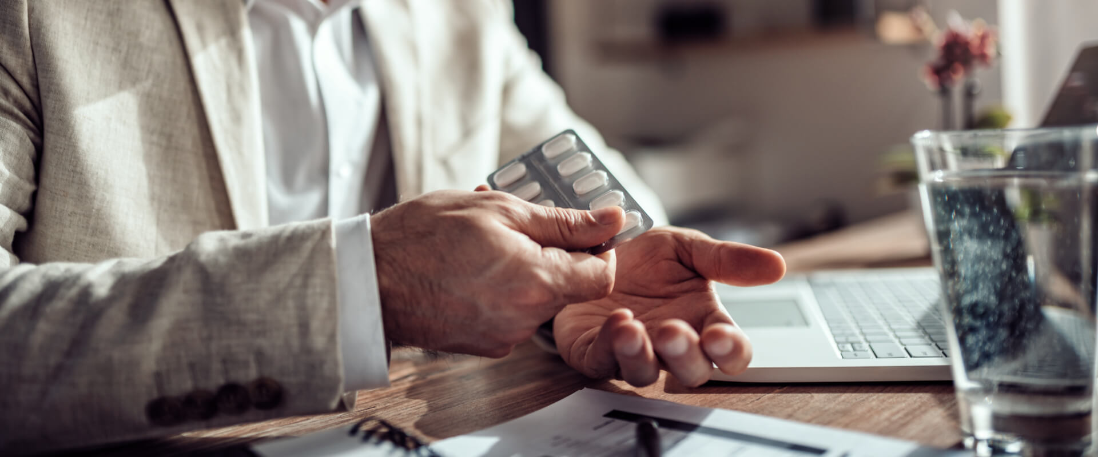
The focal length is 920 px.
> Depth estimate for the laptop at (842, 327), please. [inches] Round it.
21in
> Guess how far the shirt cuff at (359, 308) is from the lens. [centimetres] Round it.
43cm
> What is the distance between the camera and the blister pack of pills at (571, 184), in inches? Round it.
20in
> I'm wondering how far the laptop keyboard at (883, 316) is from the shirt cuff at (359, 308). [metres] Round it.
0.32m
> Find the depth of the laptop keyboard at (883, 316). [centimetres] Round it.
57cm
